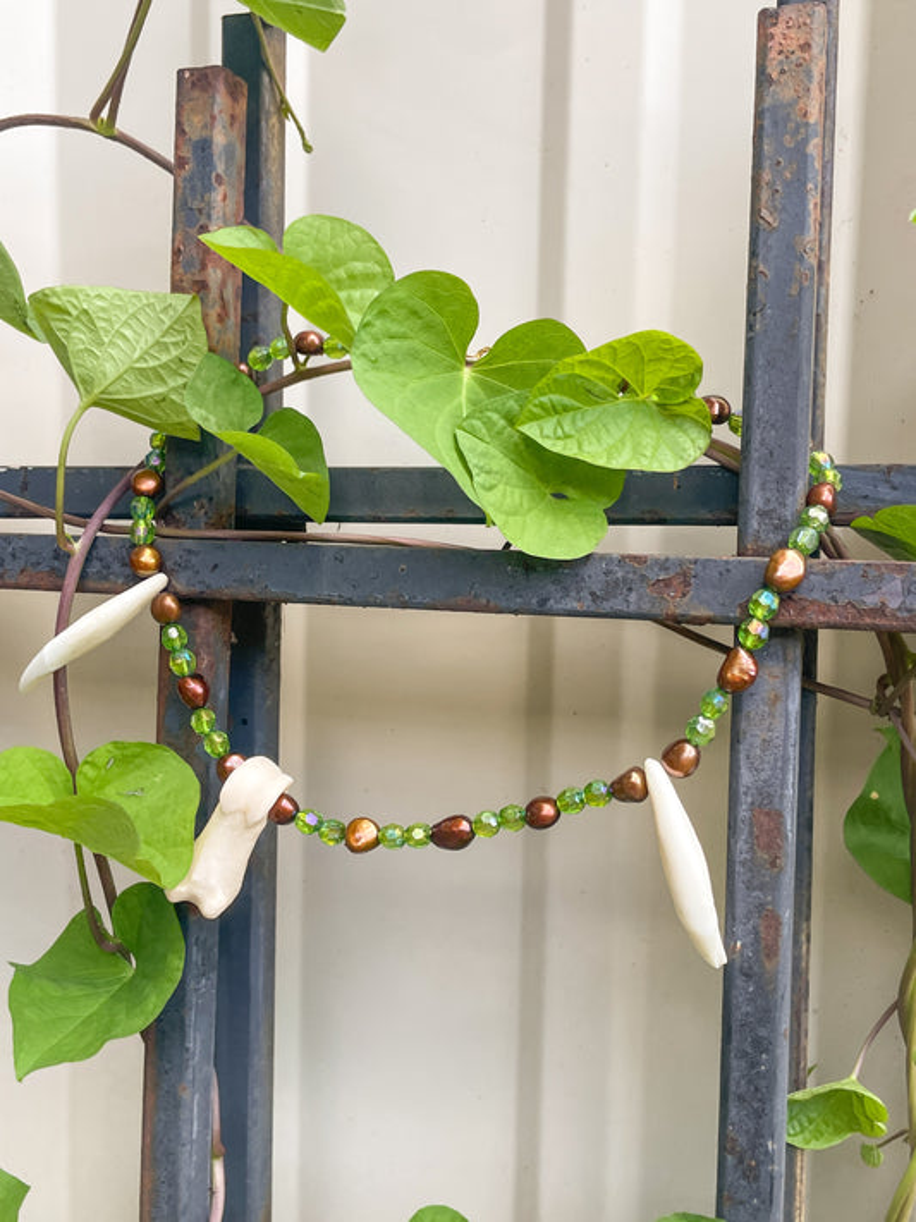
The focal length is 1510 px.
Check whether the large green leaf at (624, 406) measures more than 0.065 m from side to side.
No.
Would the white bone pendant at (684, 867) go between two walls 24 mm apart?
Yes.
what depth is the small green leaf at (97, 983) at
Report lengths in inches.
15.1
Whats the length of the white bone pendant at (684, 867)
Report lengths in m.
0.050
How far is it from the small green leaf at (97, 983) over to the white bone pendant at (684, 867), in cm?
15.2
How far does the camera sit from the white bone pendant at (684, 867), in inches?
13.7
